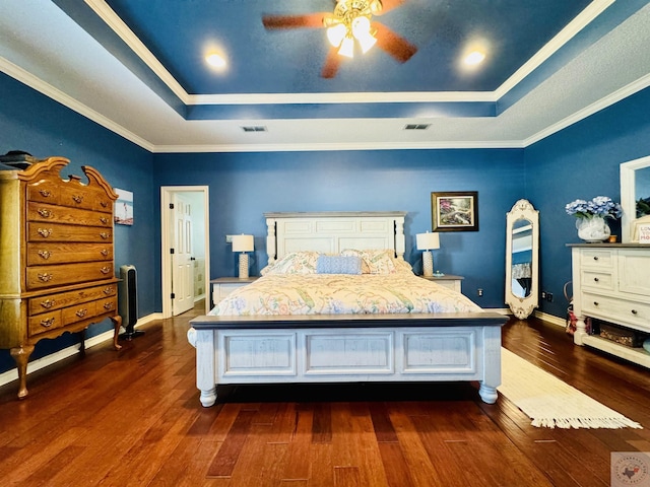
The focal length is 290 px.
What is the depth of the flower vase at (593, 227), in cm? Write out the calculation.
Edges: (576, 229), (610, 229)
Physical size: about 34.3 cm
Size in the image = 610 - 576 = 34 px
Distance = focal length * physical size / size in the image = 290 * 34.3 / 34 = 292.6 cm
